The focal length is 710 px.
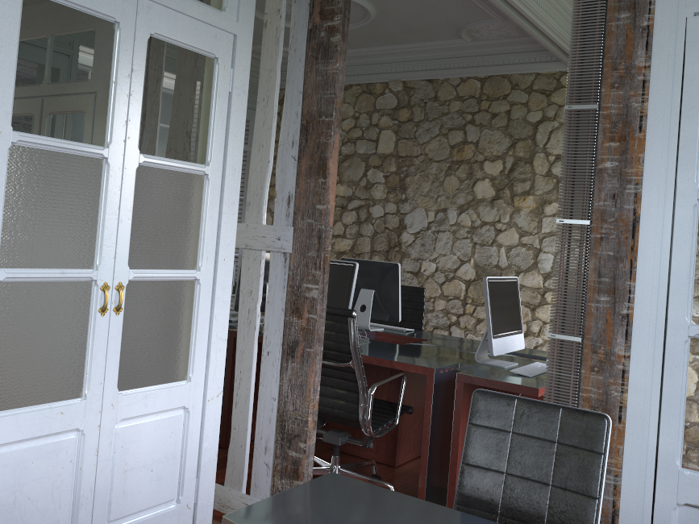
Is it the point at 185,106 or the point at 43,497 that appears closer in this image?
the point at 43,497

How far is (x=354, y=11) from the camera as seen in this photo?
5073 mm

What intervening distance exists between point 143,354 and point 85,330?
0.29 metres

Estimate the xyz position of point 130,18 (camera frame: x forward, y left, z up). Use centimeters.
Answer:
(250, 79, 87)

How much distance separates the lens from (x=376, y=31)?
5538 millimetres

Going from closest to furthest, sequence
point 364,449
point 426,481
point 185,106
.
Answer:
point 185,106
point 426,481
point 364,449

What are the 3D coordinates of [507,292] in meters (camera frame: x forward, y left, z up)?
(4.06, -0.89, -0.17)

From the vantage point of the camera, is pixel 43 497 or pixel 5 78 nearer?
pixel 5 78

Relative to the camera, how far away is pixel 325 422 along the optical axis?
3.97 meters

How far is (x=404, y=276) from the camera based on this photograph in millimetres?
6192

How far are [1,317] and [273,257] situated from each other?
1325 mm

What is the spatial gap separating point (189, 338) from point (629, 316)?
1669 mm

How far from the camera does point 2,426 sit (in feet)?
7.40

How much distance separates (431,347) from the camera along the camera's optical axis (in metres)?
4.46

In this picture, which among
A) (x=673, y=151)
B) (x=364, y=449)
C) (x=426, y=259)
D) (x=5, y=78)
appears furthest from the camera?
(x=426, y=259)

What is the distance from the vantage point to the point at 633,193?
2365 millimetres

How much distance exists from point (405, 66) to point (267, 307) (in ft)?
11.5

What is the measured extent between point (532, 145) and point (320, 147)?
115 inches

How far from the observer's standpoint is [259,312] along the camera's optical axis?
11.0 feet

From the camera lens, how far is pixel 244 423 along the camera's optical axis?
11.1 feet

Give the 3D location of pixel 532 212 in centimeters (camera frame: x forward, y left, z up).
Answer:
(559, -143, 39)

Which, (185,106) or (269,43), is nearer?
(185,106)

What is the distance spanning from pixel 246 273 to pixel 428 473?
1.40 metres
